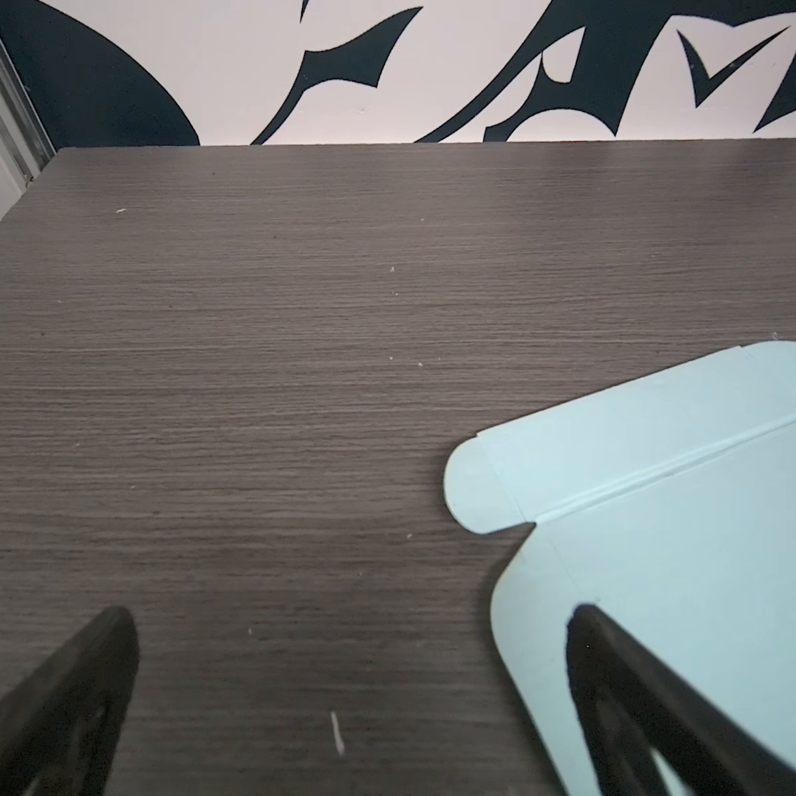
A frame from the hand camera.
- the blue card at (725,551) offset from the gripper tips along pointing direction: 0.058 meters
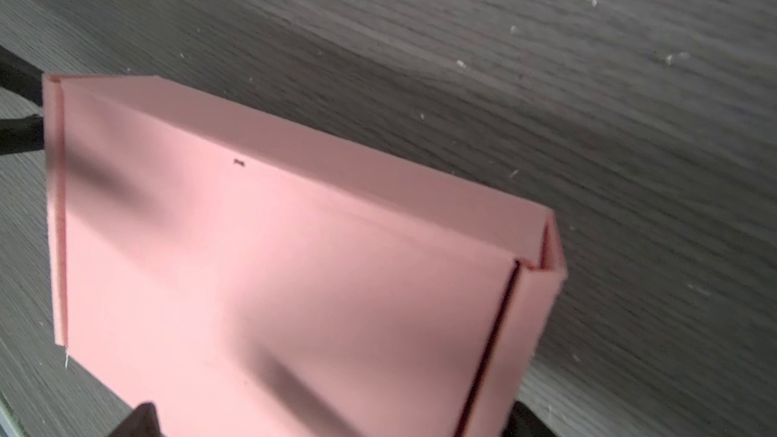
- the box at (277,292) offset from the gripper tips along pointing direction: 0.020 meters
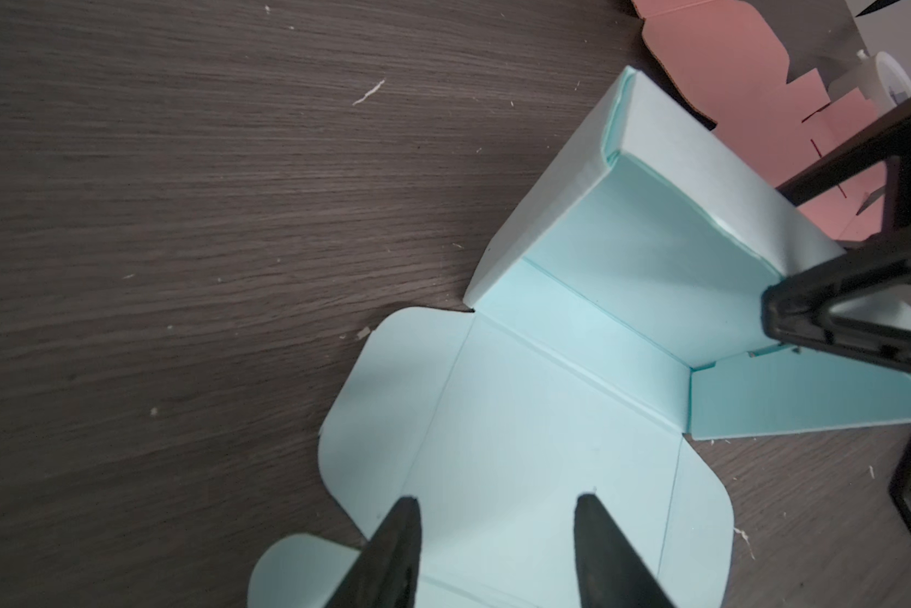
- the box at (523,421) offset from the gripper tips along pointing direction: 0.073 meters
